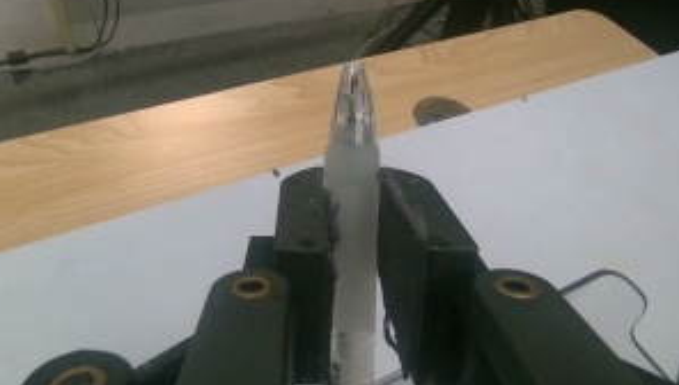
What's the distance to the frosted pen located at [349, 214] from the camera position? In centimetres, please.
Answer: It's 10.2 centimetres away.
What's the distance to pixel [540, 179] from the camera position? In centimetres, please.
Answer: It's 32.8 centimetres away.
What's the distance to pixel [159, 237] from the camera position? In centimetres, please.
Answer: It's 25.5 centimetres away.
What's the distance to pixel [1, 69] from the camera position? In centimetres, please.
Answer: It's 127.5 centimetres away.
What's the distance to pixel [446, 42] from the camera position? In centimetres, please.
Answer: It's 44.9 centimetres away.
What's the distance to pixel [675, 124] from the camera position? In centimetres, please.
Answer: It's 38.9 centimetres away.
